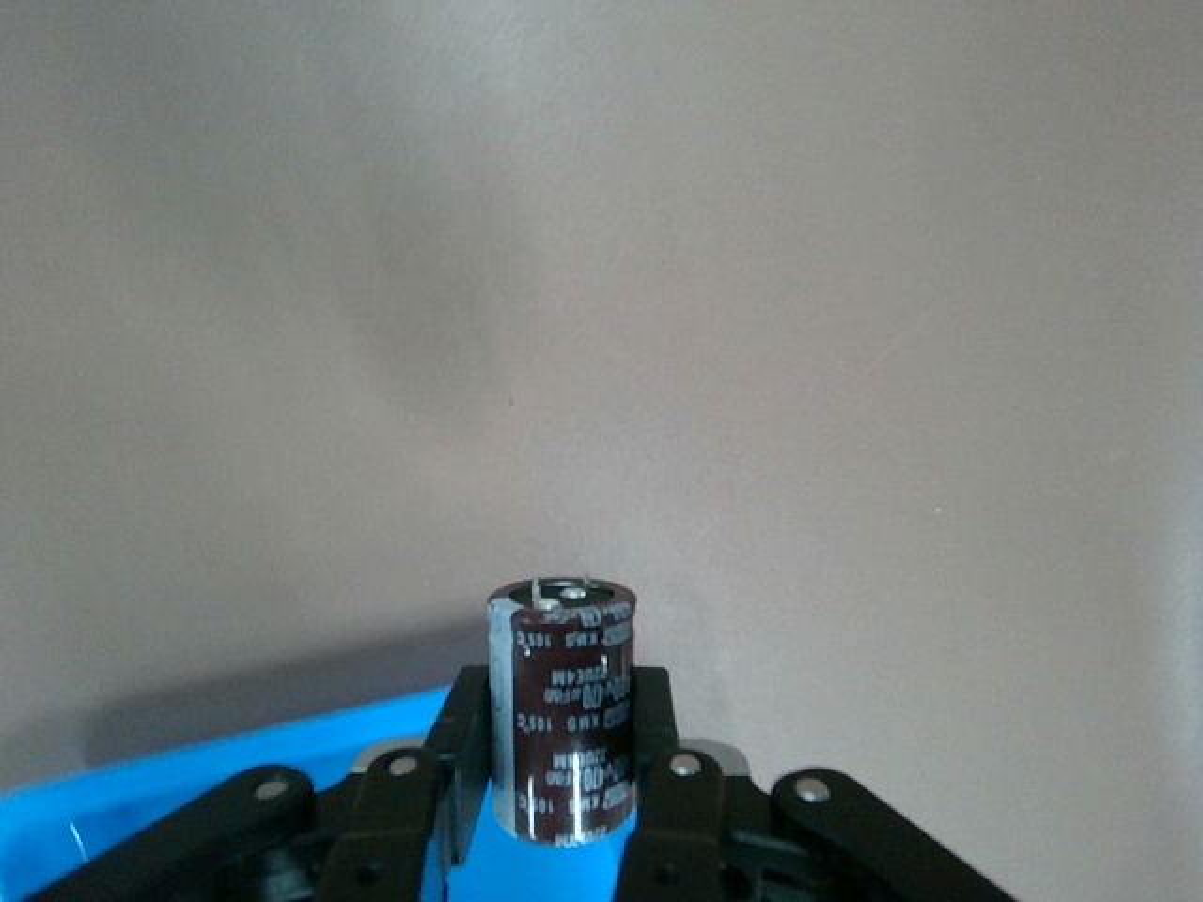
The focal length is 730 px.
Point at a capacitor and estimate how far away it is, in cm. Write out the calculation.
Position in the image: (561, 634)
Edges: (493, 711), (630, 711)
Apparent size = 630 - 493 = 137 px
Physical size ~ 2.7 cm
Distance = focal length * physical size / apparent size = 730 * 2.7 / 137 = 14.4 cm
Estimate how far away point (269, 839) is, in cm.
10.3
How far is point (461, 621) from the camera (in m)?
0.307
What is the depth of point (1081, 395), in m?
0.325
